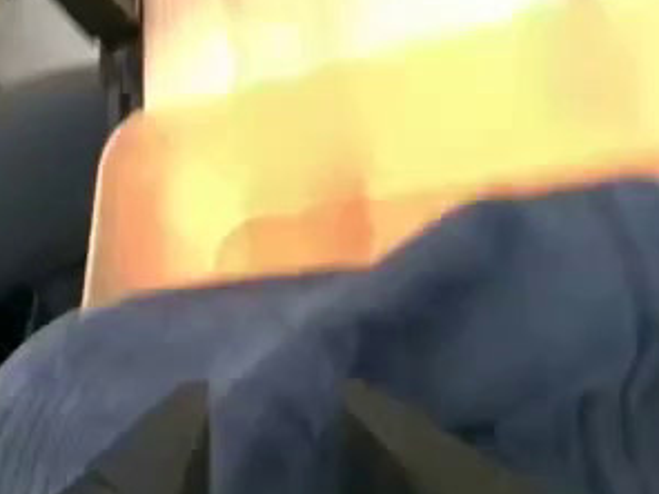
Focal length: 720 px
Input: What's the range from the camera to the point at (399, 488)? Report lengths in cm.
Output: 7.7 cm.
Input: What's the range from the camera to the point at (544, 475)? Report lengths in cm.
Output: 15.8 cm.
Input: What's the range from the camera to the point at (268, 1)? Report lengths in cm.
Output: 33.4 cm.
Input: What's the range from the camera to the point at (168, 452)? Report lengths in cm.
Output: 7.6 cm.
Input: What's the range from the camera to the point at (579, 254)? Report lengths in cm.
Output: 16.4 cm.
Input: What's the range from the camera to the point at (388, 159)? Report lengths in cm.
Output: 27.5 cm.
